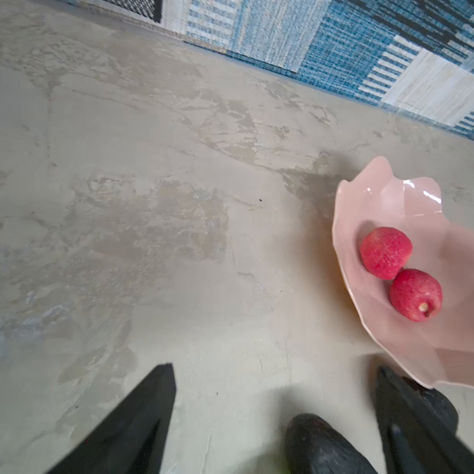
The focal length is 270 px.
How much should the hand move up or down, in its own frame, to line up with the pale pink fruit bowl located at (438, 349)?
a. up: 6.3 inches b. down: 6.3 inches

b

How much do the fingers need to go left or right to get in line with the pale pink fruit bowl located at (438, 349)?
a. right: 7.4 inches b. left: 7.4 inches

a

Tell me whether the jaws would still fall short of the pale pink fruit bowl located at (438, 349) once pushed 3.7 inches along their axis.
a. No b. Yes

b

